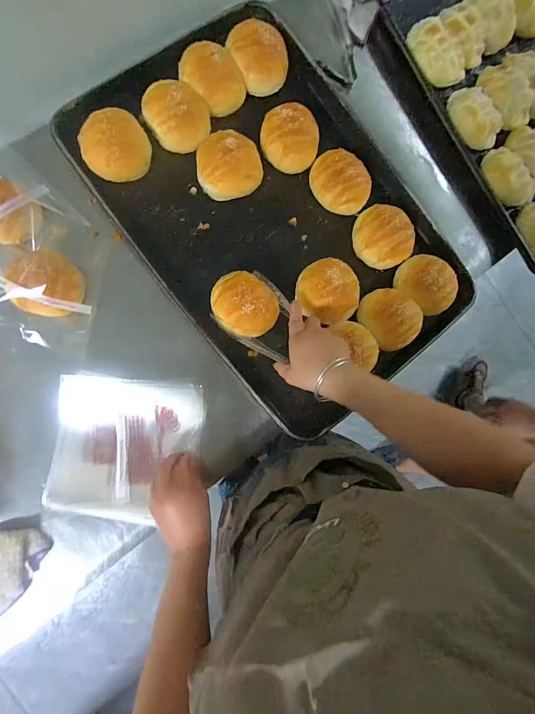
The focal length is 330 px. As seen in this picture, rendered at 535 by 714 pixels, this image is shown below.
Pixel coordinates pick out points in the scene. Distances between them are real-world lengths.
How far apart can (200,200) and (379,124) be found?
0.341m

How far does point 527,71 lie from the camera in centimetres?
56.6

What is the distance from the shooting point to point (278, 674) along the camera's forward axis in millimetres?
172

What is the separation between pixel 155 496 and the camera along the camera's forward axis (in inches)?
16.53

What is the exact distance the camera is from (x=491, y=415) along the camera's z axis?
77.0cm

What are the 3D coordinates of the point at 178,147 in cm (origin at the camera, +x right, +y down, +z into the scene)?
(-13.0, -30.8, 48.7)

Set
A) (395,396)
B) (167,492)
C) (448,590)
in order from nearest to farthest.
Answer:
1. (448,590)
2. (395,396)
3. (167,492)

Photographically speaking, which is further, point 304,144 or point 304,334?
point 304,144

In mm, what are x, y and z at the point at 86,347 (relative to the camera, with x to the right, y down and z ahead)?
(-269, -14, 492)

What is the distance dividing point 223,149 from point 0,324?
1.266ft

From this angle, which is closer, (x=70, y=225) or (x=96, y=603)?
(x=70, y=225)

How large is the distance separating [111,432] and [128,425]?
0.024m

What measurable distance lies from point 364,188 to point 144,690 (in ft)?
2.151

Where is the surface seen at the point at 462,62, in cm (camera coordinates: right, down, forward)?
(32.8, -49.5, 55.7)

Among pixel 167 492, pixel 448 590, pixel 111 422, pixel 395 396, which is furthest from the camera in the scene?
pixel 111 422

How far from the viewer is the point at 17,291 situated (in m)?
0.440

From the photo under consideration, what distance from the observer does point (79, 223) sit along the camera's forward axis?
49.7 centimetres

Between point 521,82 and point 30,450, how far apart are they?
0.960 m

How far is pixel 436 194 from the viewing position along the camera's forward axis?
570 millimetres

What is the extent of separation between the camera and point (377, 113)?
1.859ft

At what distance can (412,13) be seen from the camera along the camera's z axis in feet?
1.915

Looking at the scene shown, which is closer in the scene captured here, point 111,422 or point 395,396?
point 395,396

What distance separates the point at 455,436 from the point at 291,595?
225 millimetres
